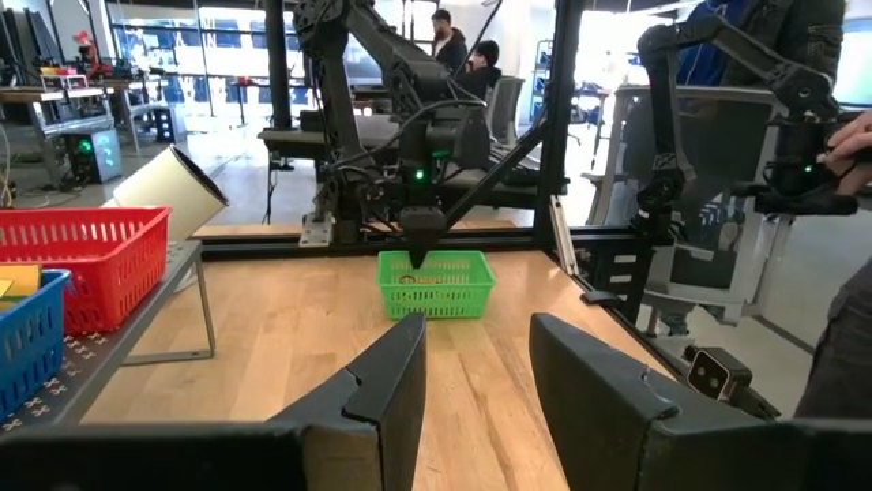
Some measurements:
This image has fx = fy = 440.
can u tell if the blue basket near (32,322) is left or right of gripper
left
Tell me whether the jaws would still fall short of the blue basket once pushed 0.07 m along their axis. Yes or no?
Yes.
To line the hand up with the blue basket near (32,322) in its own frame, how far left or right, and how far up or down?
Left by 0.227 m, down by 0.060 m.
